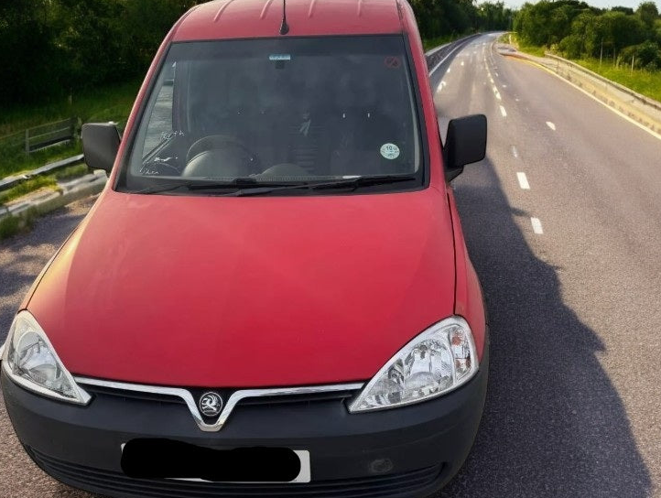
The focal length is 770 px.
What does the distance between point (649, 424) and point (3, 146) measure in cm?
2518

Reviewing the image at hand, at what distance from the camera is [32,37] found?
4957cm

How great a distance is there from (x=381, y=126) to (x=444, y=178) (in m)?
0.44

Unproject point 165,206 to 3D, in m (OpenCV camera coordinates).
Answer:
(-0.78, -0.20, 3.62)

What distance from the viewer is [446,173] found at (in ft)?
13.4

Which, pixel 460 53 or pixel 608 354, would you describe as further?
pixel 460 53

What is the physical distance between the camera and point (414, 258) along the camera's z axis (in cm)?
319

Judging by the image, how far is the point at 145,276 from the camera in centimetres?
310

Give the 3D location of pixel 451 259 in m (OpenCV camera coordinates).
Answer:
(0.51, 0.04, 3.26)

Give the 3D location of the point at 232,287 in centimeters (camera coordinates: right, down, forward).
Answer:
(-38, 15, 299)

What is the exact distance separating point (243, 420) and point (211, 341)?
320mm

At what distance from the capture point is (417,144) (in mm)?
3968

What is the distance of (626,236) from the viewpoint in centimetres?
814

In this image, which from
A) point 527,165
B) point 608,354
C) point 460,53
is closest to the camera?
point 608,354

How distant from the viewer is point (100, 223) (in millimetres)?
3552

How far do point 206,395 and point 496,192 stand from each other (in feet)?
27.2

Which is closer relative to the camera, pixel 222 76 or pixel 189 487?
pixel 189 487

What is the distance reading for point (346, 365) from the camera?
2686mm

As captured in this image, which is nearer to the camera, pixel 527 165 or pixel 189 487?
pixel 189 487

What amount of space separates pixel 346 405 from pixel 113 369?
0.84 m

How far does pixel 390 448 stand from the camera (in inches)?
105

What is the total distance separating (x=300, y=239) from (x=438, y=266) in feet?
1.95

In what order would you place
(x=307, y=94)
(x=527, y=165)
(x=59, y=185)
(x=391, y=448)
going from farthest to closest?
(x=527, y=165) → (x=59, y=185) → (x=307, y=94) → (x=391, y=448)
